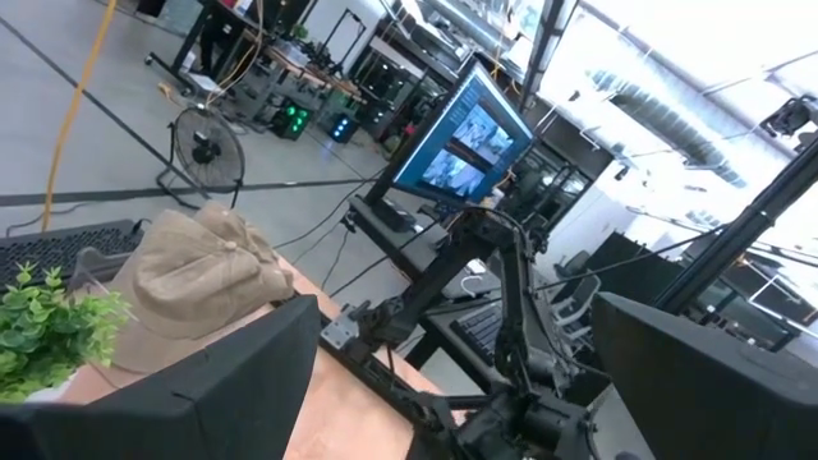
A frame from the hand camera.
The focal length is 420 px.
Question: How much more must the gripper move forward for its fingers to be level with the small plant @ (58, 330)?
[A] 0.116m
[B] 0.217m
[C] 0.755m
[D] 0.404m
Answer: B

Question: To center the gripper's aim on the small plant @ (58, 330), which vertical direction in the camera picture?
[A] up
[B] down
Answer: B

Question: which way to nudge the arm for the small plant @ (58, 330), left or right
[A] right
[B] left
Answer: B

